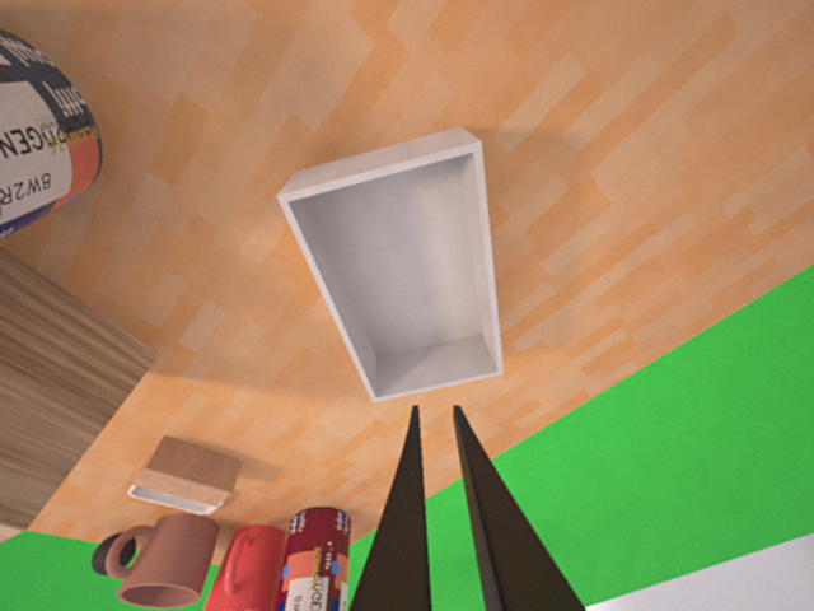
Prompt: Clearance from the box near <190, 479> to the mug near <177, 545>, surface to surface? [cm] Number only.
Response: 9.6

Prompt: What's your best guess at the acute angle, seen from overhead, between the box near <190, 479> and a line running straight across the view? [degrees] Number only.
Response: 42

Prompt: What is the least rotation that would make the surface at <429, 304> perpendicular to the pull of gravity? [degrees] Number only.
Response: 0

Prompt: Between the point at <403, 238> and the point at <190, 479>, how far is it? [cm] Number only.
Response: 28.3

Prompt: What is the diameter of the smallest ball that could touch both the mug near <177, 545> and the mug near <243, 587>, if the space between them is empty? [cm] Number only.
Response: 0.7

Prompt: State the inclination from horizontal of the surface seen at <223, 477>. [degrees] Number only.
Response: 90

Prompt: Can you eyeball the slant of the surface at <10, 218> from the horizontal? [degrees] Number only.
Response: 88

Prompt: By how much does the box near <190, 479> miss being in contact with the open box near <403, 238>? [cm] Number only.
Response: 18.9

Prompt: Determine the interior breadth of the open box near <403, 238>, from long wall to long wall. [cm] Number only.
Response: 8.4

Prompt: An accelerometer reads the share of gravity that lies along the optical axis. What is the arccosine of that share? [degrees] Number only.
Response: 35

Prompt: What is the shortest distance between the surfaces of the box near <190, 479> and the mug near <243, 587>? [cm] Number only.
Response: 7.6

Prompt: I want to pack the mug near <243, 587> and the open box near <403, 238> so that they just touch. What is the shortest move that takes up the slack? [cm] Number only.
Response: 27.9

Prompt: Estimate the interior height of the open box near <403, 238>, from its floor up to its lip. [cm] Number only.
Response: 4.0

